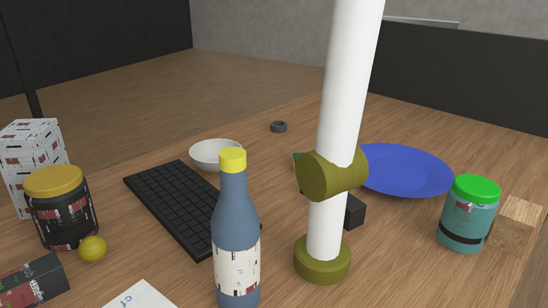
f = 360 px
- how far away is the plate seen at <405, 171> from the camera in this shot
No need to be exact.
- 805 mm.
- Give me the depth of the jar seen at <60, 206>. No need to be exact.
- 532 mm.
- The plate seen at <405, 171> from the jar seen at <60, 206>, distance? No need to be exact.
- 674 mm.
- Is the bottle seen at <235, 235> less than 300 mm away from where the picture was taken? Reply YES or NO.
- NO.
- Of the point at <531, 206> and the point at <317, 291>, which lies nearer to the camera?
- The point at <317, 291>.
